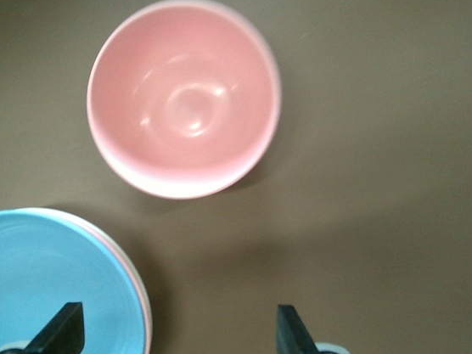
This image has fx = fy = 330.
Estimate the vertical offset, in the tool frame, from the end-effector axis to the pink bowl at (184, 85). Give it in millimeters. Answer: Up: 136 mm
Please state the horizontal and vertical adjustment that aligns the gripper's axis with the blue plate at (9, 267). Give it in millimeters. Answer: Left: 164 mm, then down: 23 mm
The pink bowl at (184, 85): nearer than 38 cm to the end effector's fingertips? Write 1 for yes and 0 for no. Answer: 1
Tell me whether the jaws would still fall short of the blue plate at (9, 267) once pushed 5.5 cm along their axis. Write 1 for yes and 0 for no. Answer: 1
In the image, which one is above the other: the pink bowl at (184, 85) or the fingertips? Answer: The pink bowl at (184, 85)
